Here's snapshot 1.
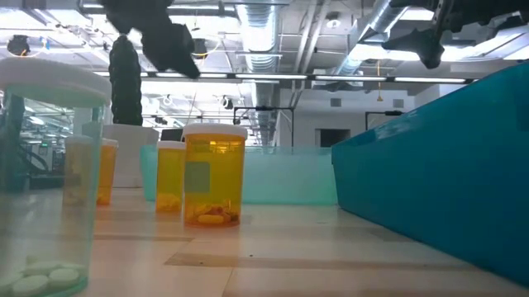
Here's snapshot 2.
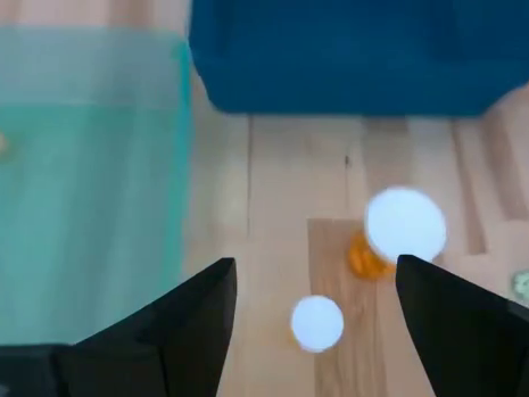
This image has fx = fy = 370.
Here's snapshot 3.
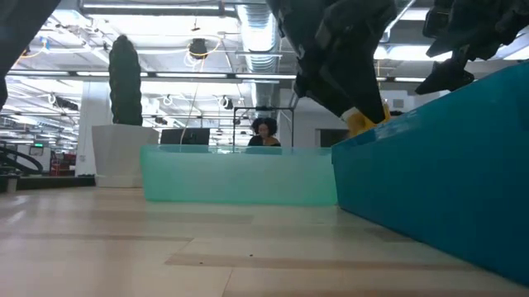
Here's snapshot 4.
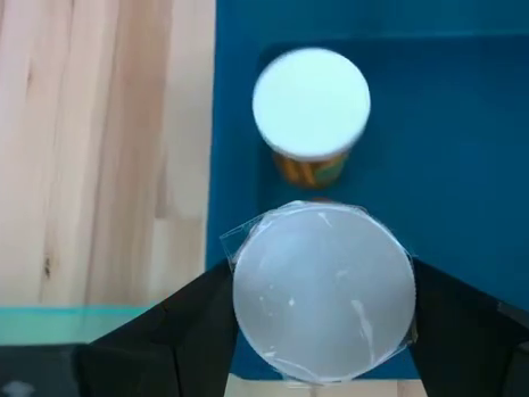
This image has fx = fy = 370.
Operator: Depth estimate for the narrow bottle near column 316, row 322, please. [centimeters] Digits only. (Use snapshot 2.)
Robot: 18.1
